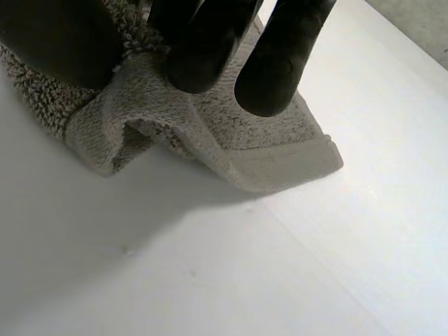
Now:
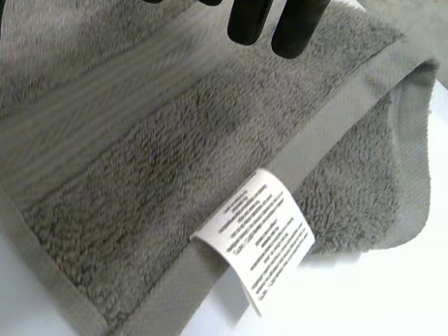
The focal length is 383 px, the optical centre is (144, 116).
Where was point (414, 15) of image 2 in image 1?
out of view
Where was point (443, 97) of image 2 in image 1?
[442, 76]
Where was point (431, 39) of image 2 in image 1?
[422, 14]
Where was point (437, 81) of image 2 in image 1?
[433, 59]
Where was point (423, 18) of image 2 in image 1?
out of view
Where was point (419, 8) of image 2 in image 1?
out of view
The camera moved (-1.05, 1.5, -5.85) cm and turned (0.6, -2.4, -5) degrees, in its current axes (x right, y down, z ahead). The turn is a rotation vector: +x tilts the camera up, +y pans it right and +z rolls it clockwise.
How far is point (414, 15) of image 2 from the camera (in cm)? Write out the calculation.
Match in image 1: out of view, so can't triangulate
Depth by eye ≈ 59.1 cm
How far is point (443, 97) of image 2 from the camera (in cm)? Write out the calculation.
Match in image 1: (442, 76)
Lens distortion: too large to triangulate
Depth by eye ≈ 56.0 cm
